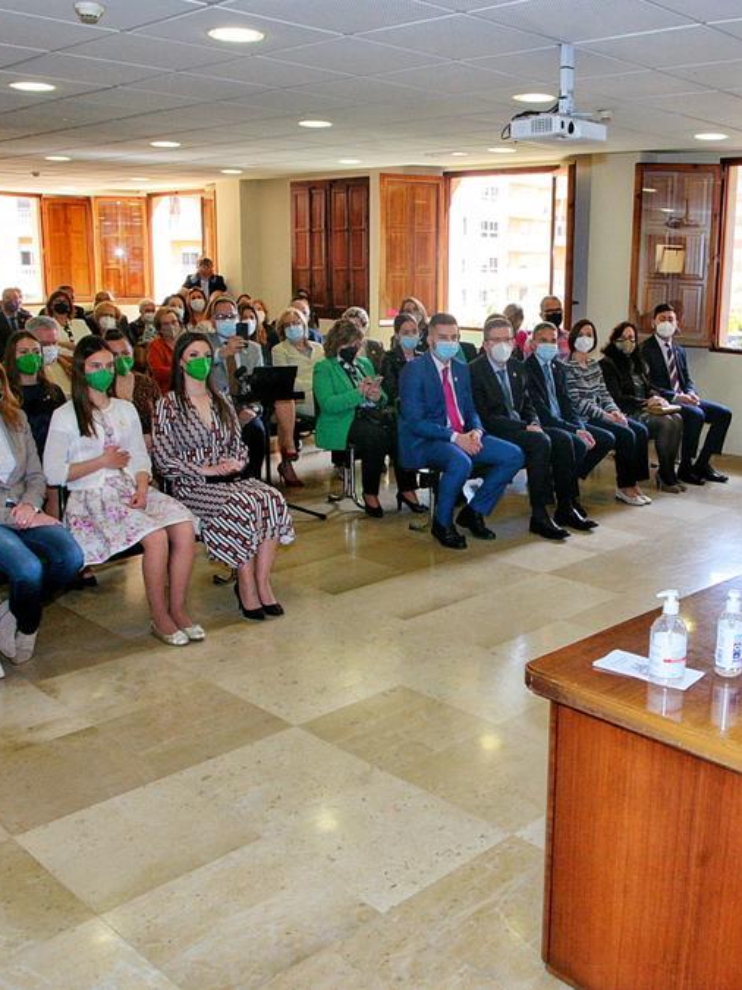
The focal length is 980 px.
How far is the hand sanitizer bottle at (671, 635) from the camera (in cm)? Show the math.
Edge pixels: (672, 590), (665, 681)
Real size ≈ 19.7 cm
Size in pixels = sqrt((672 - 665)^2 + (681 - 590)^2) = 91 px
Depth = focal length * real size / size in pixels = 980 * 19.7 / 91 = 212.2 cm
